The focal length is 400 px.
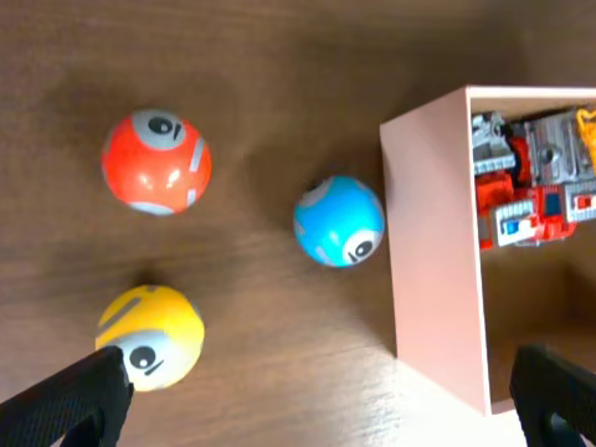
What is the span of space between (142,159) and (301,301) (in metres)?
0.147

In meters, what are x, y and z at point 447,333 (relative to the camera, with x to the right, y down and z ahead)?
(0.095, 0.070, 0.249)

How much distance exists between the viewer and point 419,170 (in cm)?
26.1

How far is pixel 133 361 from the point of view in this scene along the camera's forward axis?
0.213m

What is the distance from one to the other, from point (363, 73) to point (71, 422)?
291mm

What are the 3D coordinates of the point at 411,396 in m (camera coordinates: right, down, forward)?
(0.093, 0.141, 0.321)

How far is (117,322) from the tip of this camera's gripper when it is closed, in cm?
16.2

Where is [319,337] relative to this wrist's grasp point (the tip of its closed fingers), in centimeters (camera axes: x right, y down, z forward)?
(1.1, 5.1, 20.5)

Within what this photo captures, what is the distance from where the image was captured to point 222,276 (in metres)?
0.282

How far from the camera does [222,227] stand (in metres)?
0.282

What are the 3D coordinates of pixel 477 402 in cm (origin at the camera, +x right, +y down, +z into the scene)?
(10.4, 10.4, 22.6)

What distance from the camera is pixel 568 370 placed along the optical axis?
73 millimetres

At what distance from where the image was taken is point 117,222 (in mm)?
265

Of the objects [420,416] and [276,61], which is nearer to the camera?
[276,61]

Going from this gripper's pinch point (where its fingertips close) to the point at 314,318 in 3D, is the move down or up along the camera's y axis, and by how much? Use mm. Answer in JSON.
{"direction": "down", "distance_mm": 36}

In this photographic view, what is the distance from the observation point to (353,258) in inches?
9.99

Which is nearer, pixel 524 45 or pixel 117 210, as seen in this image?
pixel 117 210

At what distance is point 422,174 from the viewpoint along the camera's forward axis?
0.258 meters

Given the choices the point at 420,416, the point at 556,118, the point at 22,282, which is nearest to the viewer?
the point at 22,282

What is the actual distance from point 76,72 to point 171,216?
0.106 meters

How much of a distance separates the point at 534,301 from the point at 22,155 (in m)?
0.405

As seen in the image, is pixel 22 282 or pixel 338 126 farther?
pixel 338 126

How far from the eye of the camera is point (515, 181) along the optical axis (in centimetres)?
31.1

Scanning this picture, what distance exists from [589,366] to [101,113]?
1.196 feet

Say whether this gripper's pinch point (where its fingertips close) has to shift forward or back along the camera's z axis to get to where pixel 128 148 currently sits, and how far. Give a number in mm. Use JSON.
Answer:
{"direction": "forward", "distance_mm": 120}

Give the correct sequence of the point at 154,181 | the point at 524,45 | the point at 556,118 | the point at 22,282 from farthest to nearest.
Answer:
the point at 524,45
the point at 556,118
the point at 22,282
the point at 154,181

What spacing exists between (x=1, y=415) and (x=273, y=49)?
0.899 feet
